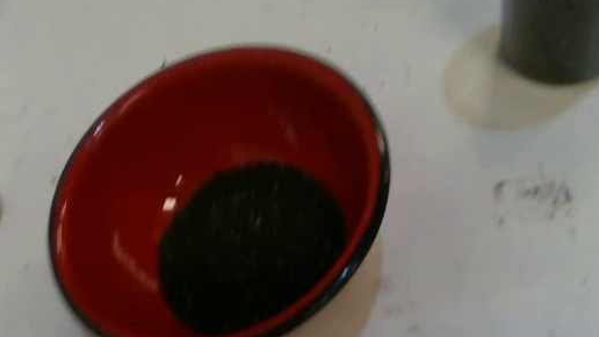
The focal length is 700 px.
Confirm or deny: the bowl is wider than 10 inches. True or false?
false
